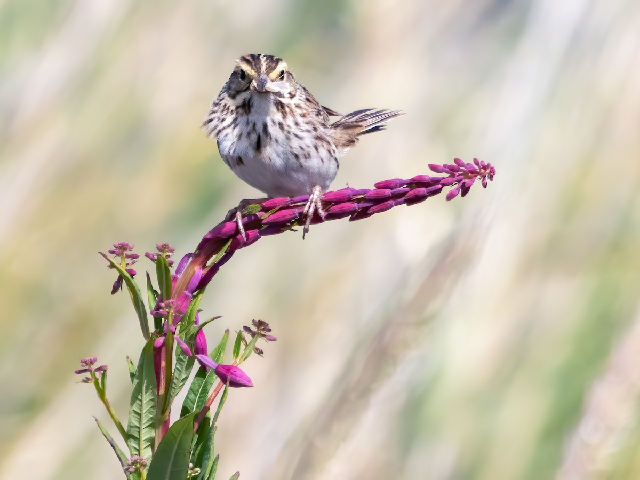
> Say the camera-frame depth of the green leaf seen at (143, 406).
17.9 in
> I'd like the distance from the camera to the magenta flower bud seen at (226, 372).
18.2 in
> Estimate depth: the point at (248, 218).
19.0 in
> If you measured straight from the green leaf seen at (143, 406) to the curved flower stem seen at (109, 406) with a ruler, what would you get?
0.6 in
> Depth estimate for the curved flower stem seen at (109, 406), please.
17.9 in
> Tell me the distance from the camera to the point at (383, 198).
18.1 in
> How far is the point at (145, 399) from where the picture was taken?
17.9 in
